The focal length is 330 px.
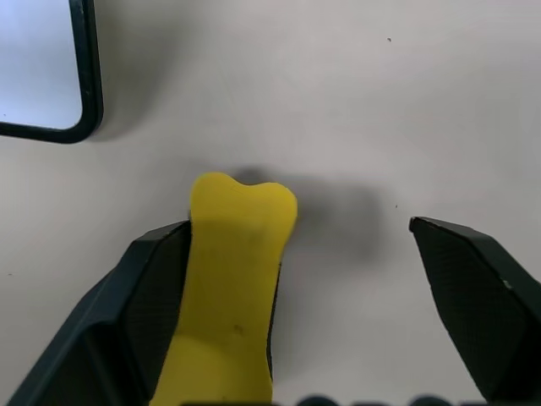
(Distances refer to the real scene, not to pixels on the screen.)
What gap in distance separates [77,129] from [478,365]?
12.8 centimetres

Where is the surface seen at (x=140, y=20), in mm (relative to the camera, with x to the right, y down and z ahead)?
(-40, -58, 105)

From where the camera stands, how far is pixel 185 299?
0.310ft

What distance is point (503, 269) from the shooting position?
6.7 centimetres

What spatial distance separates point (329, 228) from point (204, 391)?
67mm

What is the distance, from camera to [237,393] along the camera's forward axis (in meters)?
0.101

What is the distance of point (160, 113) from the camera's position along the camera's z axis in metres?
0.115

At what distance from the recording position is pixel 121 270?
0.224 ft

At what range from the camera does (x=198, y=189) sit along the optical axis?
9.7 cm

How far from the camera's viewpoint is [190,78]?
0.369ft

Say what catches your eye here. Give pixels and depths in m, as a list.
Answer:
- yellow eraser (233,288): 0.094 m

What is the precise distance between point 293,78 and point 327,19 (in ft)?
0.072

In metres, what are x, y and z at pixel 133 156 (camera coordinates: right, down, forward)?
(-0.047, -0.017, 0.118)

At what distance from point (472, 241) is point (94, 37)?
0.373 feet

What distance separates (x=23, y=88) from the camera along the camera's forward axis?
0.102 metres
